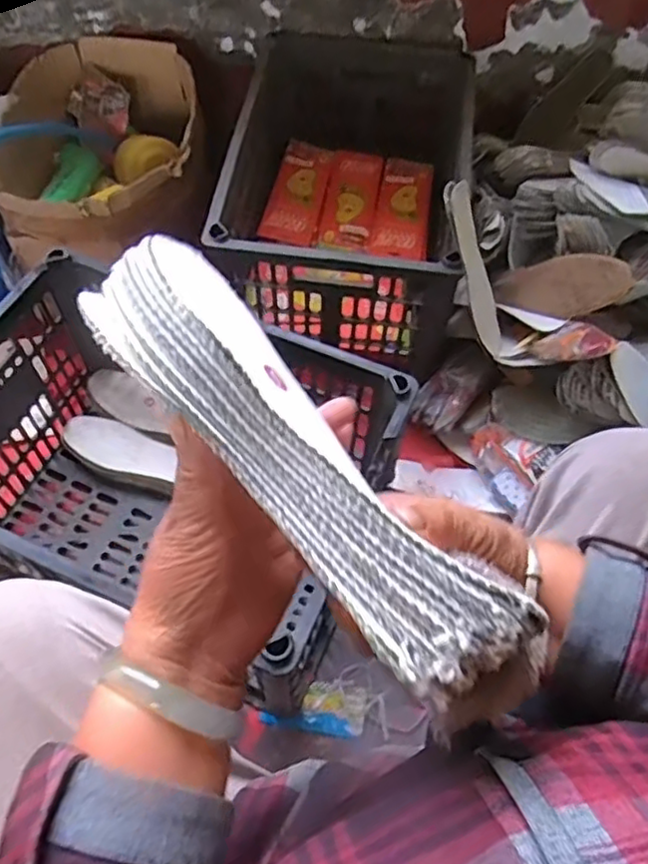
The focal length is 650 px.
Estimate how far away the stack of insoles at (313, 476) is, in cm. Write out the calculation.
Edges: (127, 249), (536, 684)
True span ≈ 24.9 cm
Span in pixels = √((536 − 127)² + (684 − 249)²) = 597 px
Depth = focal length × true span / span in pixels = 650 × 24.9 / 597 = 27.1 cm
